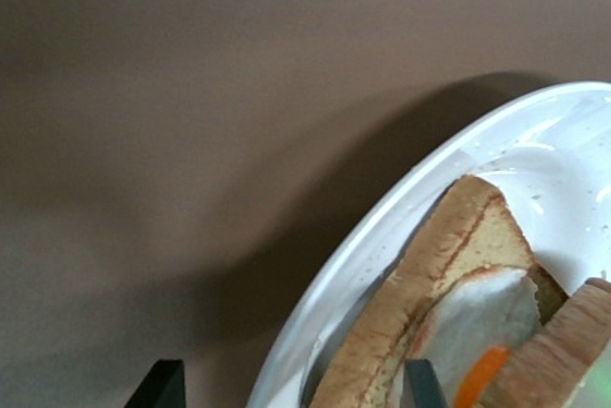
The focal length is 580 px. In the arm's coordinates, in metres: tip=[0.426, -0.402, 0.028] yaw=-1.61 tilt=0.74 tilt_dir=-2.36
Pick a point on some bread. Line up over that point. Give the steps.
Bread: pixel (363, 378)
Going straight down, the gripper lands at: (279, 368)
Offset right in the picture ≈ 0.030 m
Offset up in the picture ≈ -0.025 m
Picture right, in the arm's axes = (cos(yaw), sin(yaw)) = (cos(-1.61), sin(-1.61)) = (-0.039, -0.999)
Picture up, in the arm's axes = (-sin(yaw), cos(yaw)) = (0.999, -0.039)
Move = offset right * picture right + offset up * picture up = 0.030 * (-0.039, -0.999) + (-0.025) * (0.999, -0.039) = (-0.026, -0.029) m
Goal = tip + move = (0.426, -0.402) + (-0.026, -0.029) = (0.400, -0.431) m
Distance to move = sqrt((-0.026)^2 + (-0.029)^2) = 0.039 m
Already lined up (within 0.02 m)? 0.039 >= 0.02, so no
